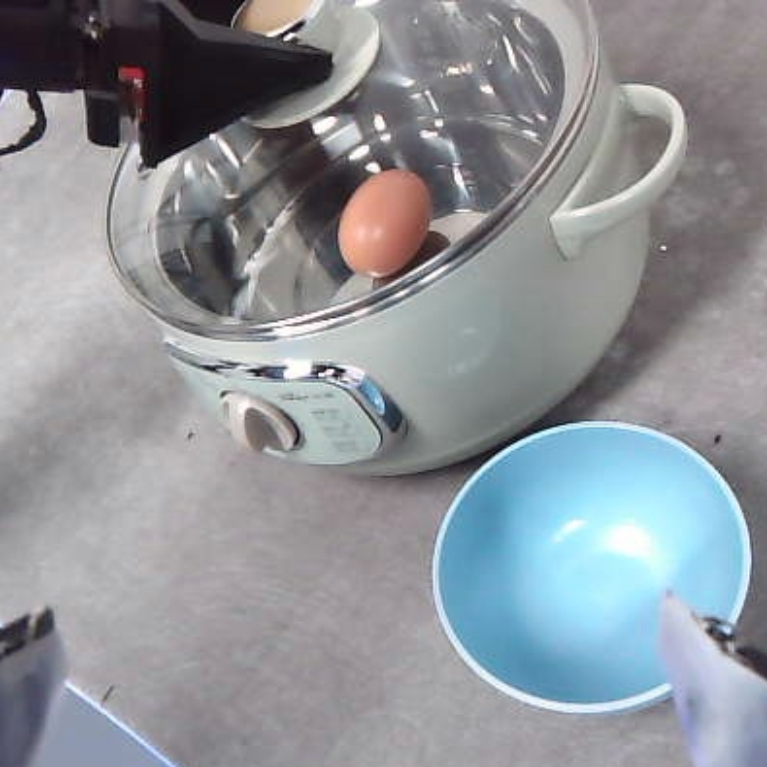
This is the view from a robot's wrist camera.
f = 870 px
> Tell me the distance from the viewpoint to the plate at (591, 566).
Looking through the camera, the plate at (591, 566) is about 37.8 centimetres away.
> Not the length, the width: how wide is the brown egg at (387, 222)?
The width across the brown egg at (387, 222) works out to 4.3 centimetres.
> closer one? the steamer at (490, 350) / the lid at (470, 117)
Looking at the steamer at (490, 350) and the lid at (470, 117), what sits nearer the lens is the steamer.
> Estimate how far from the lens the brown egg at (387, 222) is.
The brown egg at (387, 222) has a depth from the camera of 42.9 centimetres.
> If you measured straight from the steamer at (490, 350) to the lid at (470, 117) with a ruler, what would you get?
Measured point to point, the steamer at (490, 350) and the lid at (470, 117) are 15.3 centimetres apart.
